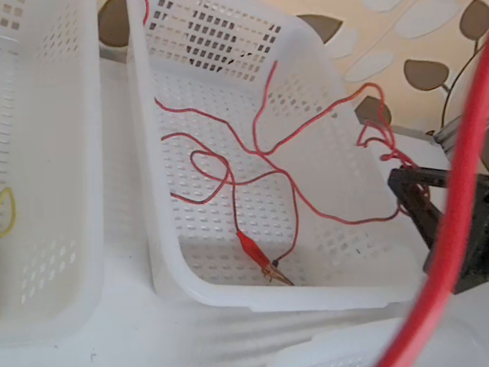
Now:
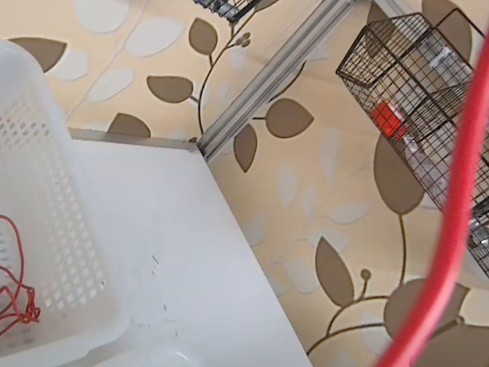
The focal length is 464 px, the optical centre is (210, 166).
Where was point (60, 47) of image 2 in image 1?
[336, 25]
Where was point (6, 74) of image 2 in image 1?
[292, 48]
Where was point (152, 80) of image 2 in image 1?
[409, 64]
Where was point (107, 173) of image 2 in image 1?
hidden
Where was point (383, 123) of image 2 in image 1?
out of view
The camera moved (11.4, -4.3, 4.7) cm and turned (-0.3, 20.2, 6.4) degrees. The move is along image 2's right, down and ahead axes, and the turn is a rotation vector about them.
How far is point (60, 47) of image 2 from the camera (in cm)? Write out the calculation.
Same point in image 1: (336, 25)
Lens distortion: small, but non-square pixels can throw off triangulation
Estimated depth ≈ 58.8 cm
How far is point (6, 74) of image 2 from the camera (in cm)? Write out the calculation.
Same point in image 1: (292, 48)
Lens distortion: small, but non-square pixels can throw off triangulation
Estimated depth ≈ 54.1 cm
